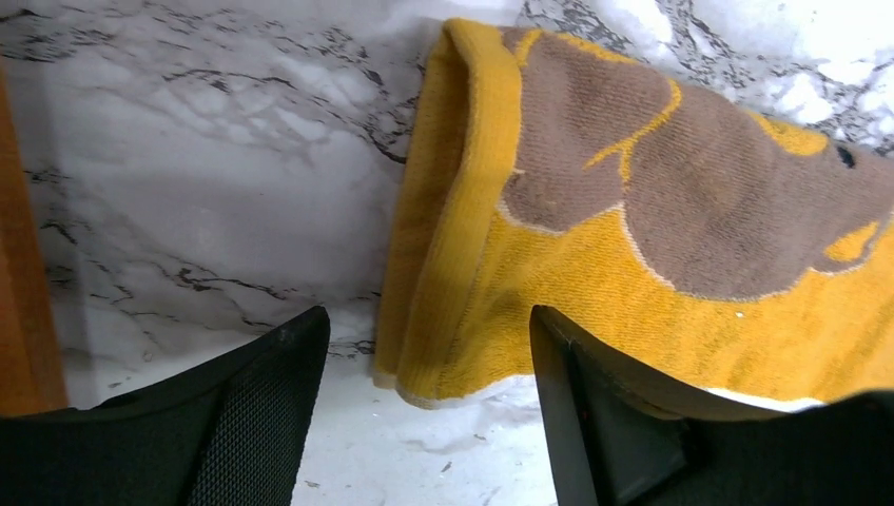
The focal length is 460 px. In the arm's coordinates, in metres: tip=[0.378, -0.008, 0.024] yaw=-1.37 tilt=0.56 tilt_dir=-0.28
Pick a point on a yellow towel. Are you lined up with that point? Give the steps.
Yellow towel: at (613, 199)
Going straight down, the gripper lands at: (428, 315)
Offset right in the picture ~ 0.063 m
Offset up in the picture ~ 0.034 m
Picture right, in the arm's axes = (cos(yaw), sin(yaw)) = (cos(-1.37), sin(-1.37)) = (0.199, -0.980)
Picture up, in the arm's axes = (-sin(yaw), cos(yaw)) = (0.980, 0.199)
Move = offset right * picture right + offset up * picture up = 0.063 * (0.199, -0.980) + 0.034 * (0.980, 0.199) = (0.046, -0.055) m
Target = tip + move = (0.378, -0.008) + (0.046, -0.055) = (0.424, -0.063) m
Distance to move = sqrt(0.046**2 + (-0.055)**2) = 0.072 m
Lined up (within 0.02 m)? 0.072 >= 0.02, so no
